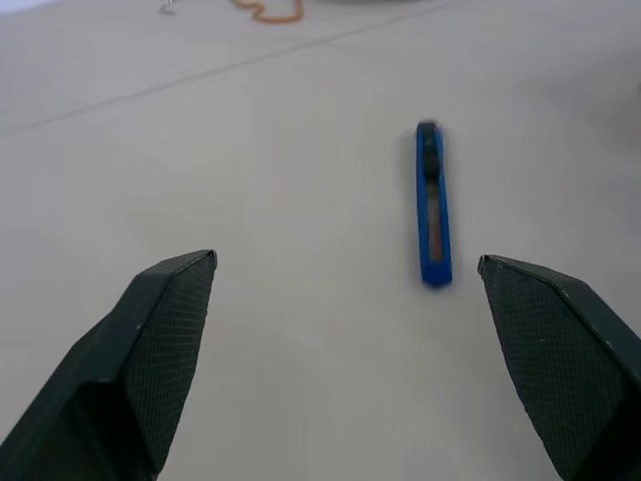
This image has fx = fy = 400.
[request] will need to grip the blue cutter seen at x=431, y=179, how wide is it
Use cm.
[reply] Approximately 1.5 centimeters.
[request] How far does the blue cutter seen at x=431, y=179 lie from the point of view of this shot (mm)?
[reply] 214 millimeters, roughly.
